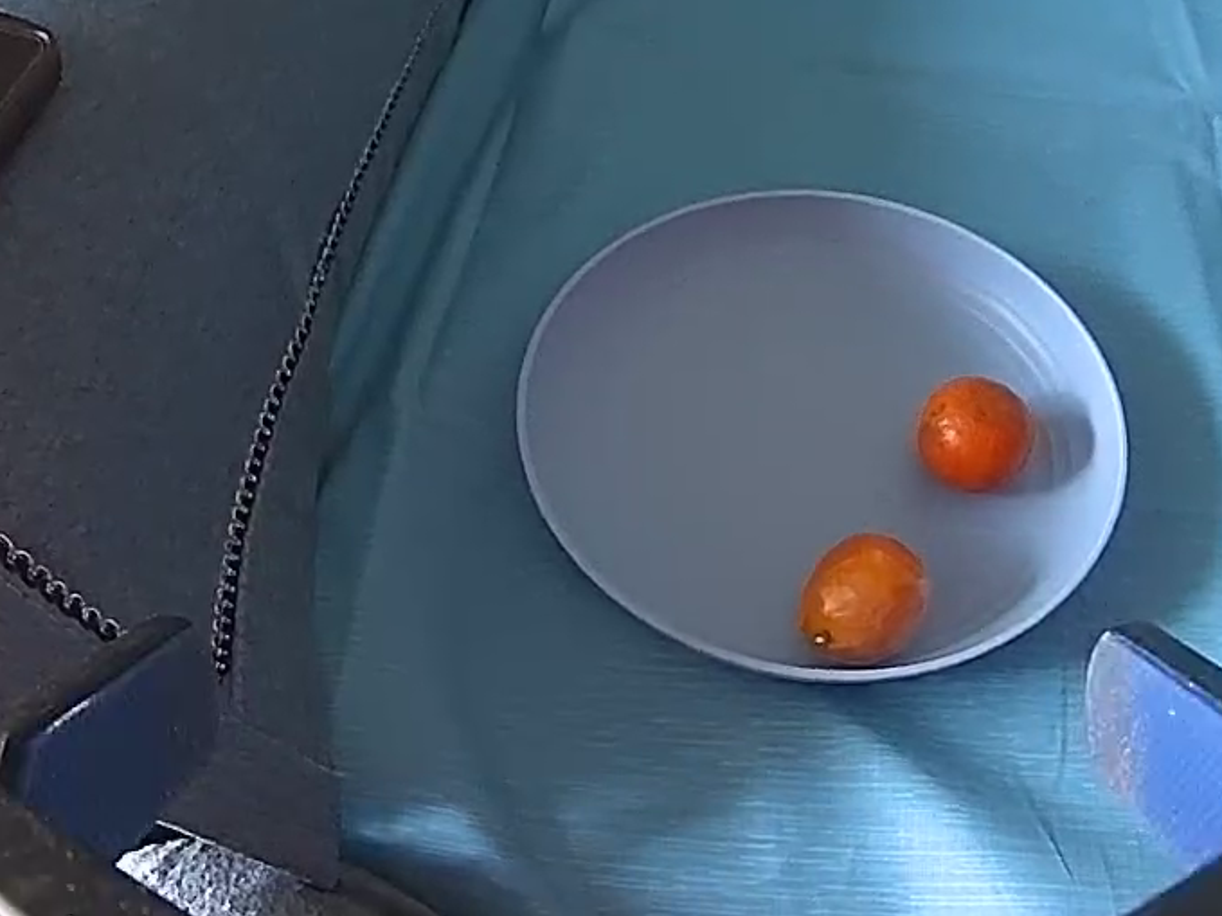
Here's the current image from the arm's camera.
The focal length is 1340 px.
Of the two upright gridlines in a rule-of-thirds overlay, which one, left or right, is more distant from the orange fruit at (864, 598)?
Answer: left
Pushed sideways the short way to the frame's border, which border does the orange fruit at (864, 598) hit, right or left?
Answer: right
